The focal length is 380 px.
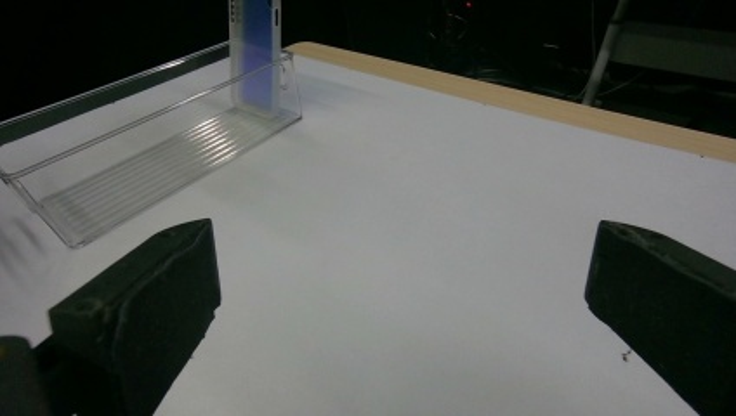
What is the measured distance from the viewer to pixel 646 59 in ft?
4.41

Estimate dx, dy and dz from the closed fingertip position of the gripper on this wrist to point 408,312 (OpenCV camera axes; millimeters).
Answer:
(17, 59, 120)

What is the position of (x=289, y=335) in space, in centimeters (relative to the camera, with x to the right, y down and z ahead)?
(-4.7, 7.7, 22.6)

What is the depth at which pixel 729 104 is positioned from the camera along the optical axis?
158.2 cm

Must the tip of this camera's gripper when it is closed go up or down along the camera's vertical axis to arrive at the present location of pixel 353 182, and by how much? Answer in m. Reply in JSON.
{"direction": "up", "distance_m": 0.028}

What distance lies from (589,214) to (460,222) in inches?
3.83

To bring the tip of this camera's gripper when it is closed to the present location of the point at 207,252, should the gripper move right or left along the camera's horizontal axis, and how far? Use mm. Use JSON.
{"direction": "left", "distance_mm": 43}

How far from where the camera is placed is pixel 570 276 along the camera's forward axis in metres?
0.24

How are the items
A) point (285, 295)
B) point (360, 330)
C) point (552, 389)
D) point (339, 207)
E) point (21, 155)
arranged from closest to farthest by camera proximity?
1. point (552, 389)
2. point (360, 330)
3. point (285, 295)
4. point (339, 207)
5. point (21, 155)

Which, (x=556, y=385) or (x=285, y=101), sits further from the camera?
(x=285, y=101)

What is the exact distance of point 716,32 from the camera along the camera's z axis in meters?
1.24

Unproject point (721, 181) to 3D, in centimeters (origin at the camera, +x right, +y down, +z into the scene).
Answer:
(28.5, -2.1, 30.2)

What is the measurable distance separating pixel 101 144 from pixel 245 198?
203mm

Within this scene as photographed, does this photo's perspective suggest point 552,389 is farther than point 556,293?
No

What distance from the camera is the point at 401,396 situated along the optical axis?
7.75 inches

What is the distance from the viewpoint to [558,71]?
173.4 centimetres

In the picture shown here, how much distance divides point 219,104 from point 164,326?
44.6 cm

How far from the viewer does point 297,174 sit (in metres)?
0.35

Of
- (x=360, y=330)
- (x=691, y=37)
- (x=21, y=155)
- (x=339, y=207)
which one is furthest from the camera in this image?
(x=691, y=37)

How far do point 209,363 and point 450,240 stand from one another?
17.6cm

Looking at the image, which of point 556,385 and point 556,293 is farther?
point 556,293

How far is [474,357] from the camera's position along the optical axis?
209mm

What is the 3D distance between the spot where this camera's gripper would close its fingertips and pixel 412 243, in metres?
0.17

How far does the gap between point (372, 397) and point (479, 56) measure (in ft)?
6.44

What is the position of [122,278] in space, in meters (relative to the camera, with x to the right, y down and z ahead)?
(-0.040, 0.012, 0.062)

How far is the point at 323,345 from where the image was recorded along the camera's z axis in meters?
0.22

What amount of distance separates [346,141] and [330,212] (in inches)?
4.18
